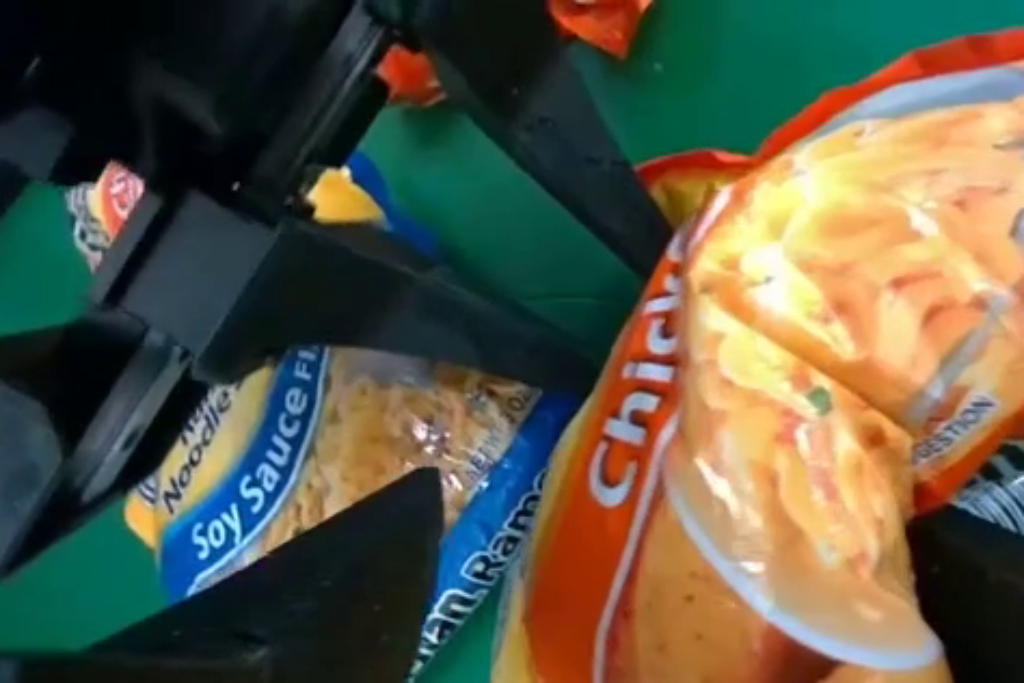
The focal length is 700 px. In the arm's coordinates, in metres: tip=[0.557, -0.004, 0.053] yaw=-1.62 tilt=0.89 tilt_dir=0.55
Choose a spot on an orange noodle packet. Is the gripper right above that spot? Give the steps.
Orange noodle packet: at (979, 256)
Spot straight below the gripper: (656, 500)
Error right in the picture ≈ 0.051 m
Error up in the picture ≈ 0.019 m
Picture right, in the arm's axes = (cos(yaw), sin(yaw)) = (cos(-1.62), sin(-1.62)) = (-0.049, -0.999)
Picture up, in the arm's axes = (-sin(yaw), cos(yaw)) = (0.999, -0.049)
Move = error right * picture right + error up * picture up = 0.051 * (-0.049, -0.999) + 0.019 * (0.999, -0.049) = (0.016, -0.052) m
New position = tip + move = (0.557, -0.004) + (0.016, -0.052) = (0.573, -0.056) m
Length of the move = sqrt(0.016^2 + (-0.052)^2) = 0.054 m
Lined up (within 0.02 m)? 0.054 >= 0.02, so no
